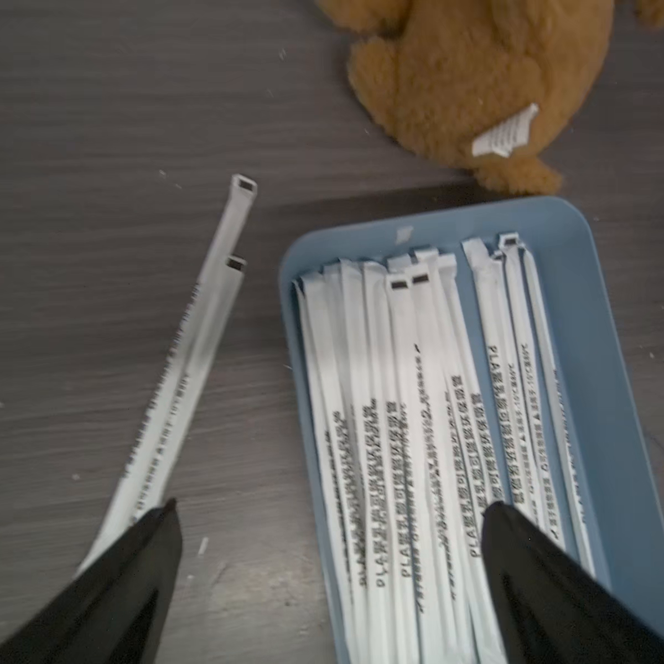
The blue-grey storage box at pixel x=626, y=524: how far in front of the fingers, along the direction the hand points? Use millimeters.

78 millimeters

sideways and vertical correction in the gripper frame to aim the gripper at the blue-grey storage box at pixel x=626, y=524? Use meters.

0.173 meters right, 0.105 meters down

